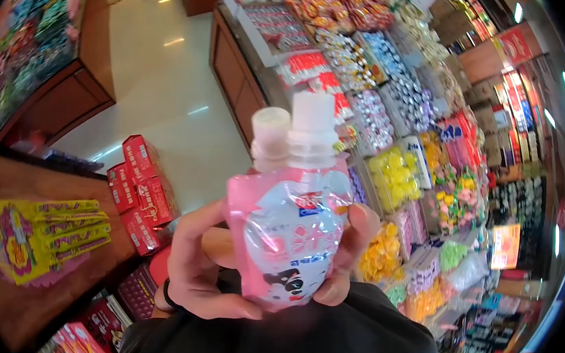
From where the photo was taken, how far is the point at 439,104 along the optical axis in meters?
0.830

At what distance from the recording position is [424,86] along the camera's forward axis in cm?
91.6

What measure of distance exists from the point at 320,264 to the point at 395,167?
947 millimetres

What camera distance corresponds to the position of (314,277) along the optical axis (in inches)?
3.95

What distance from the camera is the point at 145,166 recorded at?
96.5cm

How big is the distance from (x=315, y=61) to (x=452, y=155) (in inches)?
36.32

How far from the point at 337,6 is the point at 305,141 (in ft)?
3.379

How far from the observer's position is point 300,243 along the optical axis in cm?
8.5

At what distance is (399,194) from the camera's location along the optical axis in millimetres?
881

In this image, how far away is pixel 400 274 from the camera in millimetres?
872

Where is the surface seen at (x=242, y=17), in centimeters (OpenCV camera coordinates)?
(-17.2, -72.7, 73.8)

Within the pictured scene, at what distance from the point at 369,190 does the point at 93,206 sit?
4.177ft

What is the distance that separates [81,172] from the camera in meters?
0.744

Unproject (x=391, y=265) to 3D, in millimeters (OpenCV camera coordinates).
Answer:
(549, 446, 867)

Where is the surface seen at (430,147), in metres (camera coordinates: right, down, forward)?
(0.768, -0.144, 0.869)

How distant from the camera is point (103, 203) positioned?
821mm

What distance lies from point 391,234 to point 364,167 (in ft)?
1.174
